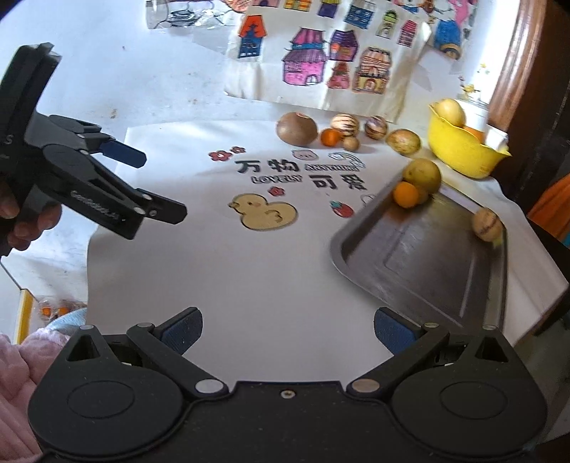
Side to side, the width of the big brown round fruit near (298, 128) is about 2.6 inches.
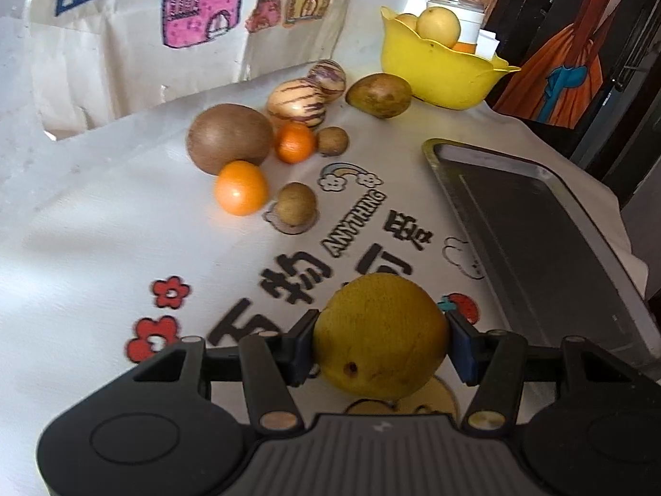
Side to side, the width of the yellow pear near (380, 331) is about 1.8 inches.
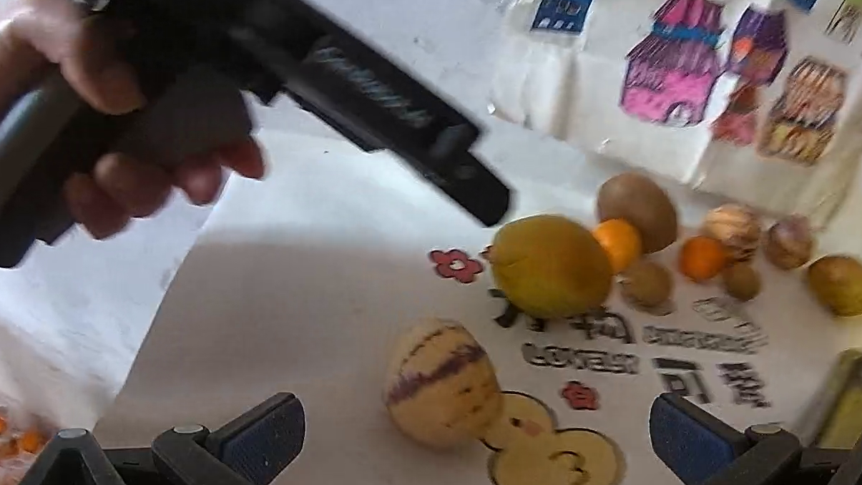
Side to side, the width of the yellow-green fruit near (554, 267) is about 2.4 inches.
